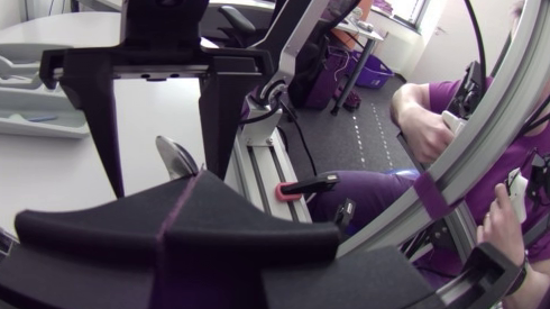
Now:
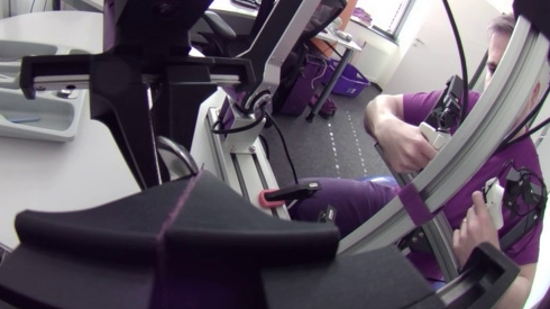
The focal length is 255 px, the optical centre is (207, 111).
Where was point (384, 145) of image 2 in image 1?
[406, 134]
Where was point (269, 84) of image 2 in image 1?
[285, 74]
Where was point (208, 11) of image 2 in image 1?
[225, 6]
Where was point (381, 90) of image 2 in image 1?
[405, 81]
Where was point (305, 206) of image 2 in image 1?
[325, 199]
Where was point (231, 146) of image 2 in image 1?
[248, 139]
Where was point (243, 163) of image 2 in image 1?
[259, 156]
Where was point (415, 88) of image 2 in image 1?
[440, 77]
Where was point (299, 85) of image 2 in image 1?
[322, 78]
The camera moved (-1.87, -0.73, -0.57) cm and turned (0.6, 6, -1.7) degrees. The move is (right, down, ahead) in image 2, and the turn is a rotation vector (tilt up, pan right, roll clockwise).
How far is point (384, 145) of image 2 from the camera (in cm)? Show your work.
Same point in image 1: (406, 134)
Lens distortion: too large to triangulate
Estimated depth ≈ 42.8 cm
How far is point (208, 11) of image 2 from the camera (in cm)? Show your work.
Same point in image 1: (225, 6)
Lens distortion: too large to triangulate
Estimated depth ≈ 116.4 cm
